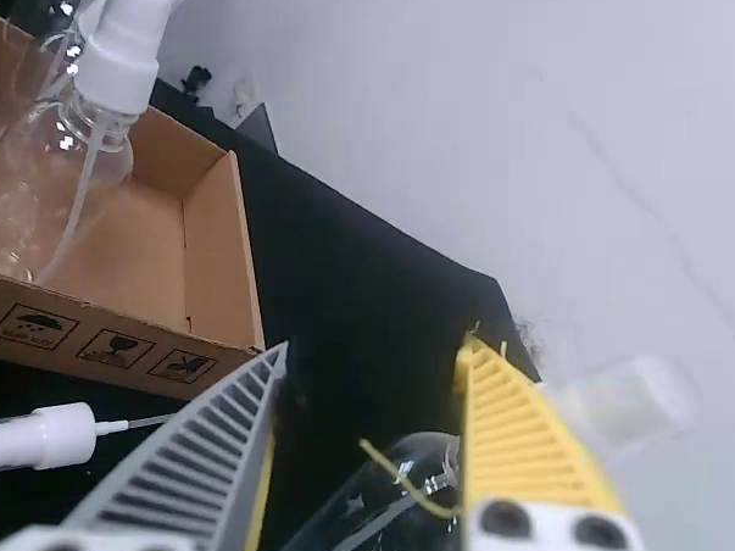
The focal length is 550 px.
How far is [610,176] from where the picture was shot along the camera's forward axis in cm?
72.7

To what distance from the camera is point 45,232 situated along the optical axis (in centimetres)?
22.7

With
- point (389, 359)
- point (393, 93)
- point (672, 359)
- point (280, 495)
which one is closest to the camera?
point (280, 495)

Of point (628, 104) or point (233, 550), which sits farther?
point (628, 104)

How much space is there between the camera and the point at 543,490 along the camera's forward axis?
8.8 centimetres

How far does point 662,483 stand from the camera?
65.0 cm

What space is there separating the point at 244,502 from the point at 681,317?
0.69 m

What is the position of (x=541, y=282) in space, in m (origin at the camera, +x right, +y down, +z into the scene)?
(0.242, 0.009, 0.773)

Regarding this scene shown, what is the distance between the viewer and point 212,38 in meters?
1.46

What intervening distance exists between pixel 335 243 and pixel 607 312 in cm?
39.3

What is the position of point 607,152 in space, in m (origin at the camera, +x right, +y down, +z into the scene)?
(0.315, -0.161, 0.732)

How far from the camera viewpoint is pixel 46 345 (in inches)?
8.43

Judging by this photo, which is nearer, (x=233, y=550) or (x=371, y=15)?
(x=233, y=550)

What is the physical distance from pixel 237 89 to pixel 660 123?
101.7 centimetres

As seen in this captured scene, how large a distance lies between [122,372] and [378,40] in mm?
948

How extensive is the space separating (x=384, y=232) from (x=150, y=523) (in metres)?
0.57

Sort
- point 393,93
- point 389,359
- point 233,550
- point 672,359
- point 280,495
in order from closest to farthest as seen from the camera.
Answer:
point 233,550 → point 280,495 → point 389,359 → point 672,359 → point 393,93

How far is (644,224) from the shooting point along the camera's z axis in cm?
69.7

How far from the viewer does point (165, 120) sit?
1.054 ft

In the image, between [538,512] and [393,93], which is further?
[393,93]

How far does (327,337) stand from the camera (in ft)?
1.36

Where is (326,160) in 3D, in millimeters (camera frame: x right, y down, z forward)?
(-84, -233, 1116)

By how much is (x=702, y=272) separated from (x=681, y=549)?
314 millimetres
